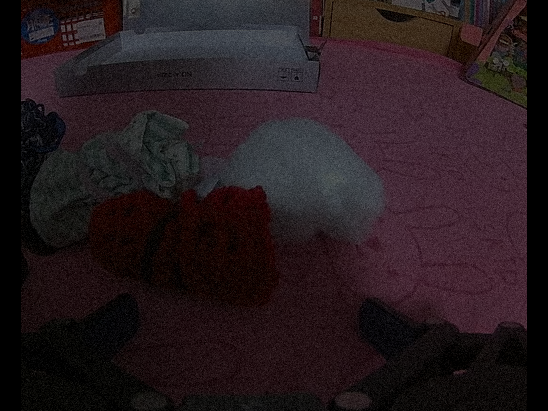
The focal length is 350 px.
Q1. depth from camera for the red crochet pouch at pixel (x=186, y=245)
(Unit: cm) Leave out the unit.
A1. 13

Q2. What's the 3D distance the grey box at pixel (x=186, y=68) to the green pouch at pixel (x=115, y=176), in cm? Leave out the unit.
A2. 23

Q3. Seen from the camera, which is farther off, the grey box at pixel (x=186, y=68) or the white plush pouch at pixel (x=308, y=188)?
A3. grey box

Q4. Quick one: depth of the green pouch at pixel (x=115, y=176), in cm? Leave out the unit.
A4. 15

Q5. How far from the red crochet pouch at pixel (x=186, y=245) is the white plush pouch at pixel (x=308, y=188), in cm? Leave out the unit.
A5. 7

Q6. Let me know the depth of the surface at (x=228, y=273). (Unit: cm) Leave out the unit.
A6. 13

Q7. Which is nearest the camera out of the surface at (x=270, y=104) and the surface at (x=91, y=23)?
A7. surface at (x=270, y=104)

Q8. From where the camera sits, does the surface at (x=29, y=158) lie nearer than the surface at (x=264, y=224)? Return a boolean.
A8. False

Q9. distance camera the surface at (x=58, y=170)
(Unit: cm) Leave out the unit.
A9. 16

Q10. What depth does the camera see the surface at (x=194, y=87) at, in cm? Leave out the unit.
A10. 35

